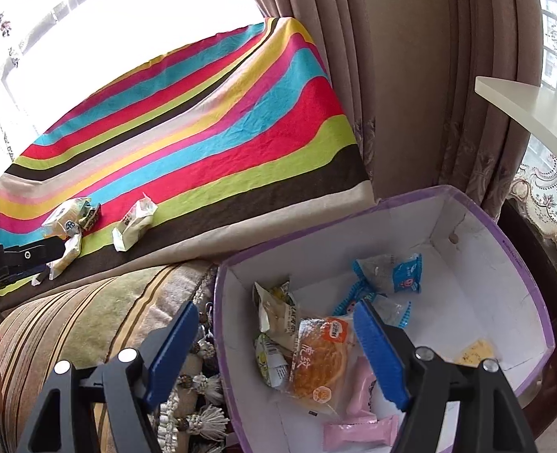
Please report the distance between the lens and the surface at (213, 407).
15.4 cm.

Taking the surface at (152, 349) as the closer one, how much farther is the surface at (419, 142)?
65.1 cm.

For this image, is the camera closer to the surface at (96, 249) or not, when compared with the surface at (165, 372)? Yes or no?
No.

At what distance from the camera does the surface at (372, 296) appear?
27.6 cm.

